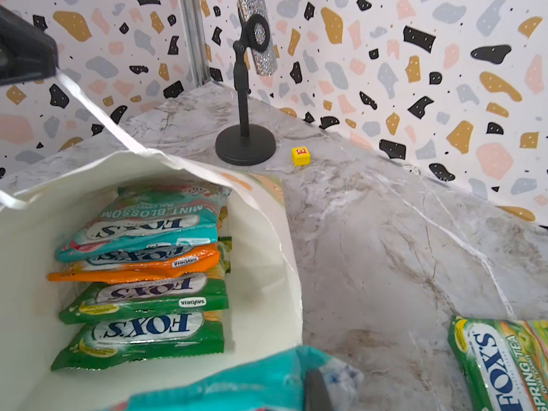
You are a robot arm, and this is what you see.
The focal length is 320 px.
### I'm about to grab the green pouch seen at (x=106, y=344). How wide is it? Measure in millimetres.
37 millimeters

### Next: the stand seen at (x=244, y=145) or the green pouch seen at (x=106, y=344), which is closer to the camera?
the green pouch

